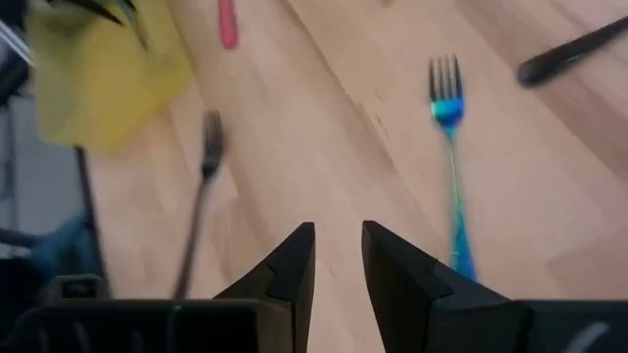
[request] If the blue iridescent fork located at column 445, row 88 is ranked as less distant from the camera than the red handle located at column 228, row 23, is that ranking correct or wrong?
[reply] correct
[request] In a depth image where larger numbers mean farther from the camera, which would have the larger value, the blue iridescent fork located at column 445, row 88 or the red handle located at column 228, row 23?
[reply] the red handle
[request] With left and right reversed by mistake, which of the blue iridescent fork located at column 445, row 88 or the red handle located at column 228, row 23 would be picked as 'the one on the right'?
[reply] the red handle
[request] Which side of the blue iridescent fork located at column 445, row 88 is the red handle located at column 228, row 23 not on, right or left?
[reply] right
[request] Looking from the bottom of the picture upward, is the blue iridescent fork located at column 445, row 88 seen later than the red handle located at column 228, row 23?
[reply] no
